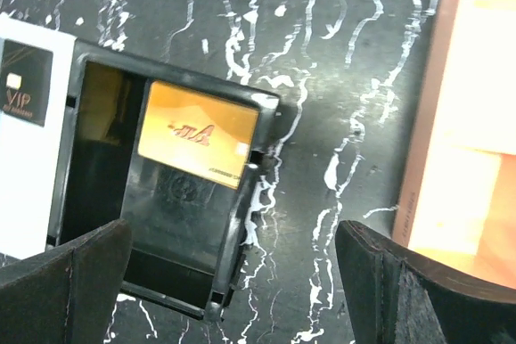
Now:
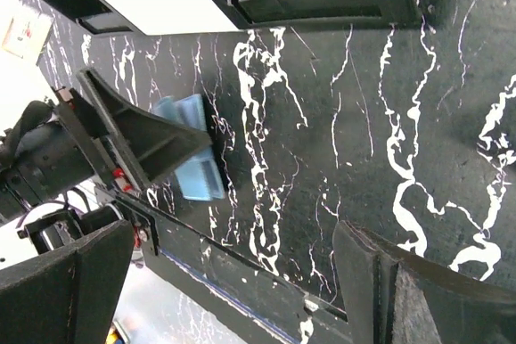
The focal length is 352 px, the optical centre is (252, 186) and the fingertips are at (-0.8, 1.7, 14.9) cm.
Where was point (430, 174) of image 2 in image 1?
out of view
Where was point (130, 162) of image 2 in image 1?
out of view
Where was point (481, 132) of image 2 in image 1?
out of view
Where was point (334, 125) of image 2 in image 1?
[181, 340]
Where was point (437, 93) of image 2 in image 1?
[256, 333]
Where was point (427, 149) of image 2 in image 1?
out of view
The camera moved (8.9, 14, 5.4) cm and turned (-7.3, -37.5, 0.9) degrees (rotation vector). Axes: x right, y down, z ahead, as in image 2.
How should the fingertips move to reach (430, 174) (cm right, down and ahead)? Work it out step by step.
Same point in image 1: out of view, so can't triangulate
Estimated depth ~ 21.1 cm
Right of the camera = (x - centre x) * depth / focal length = (430 - 252) * 21.1 / 352 = 10.7 cm
Down from the camera = (y - centre y) * depth / focal length = (174 - 186) * 21.1 / 352 = -0.7 cm
Offset = (right, down, depth) - fingertips = (10.7, -0.7, 21.1) - (-0.8, 1.7, 14.9) = (11.5, -2.4, 6.2) cm
Between the fingers? no
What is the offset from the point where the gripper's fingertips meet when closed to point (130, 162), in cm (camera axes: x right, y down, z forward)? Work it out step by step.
Same point in image 1: out of view, so can't triangulate
Estimated depth ~ 27.0 cm
Right of the camera = (x - centre x) * depth / focal length = (130 - 252) * 27.0 / 352 = -9.4 cm
Down from the camera = (y - centre y) * depth / focal length = (162 - 186) * 27.0 / 352 = -1.8 cm
Offset = (right, down, depth) - fingertips = (-9.4, -1.8, 27.0) - (-0.8, 1.7, 14.9) = (-8.6, -3.5, 12.1) cm
Between the fingers? no
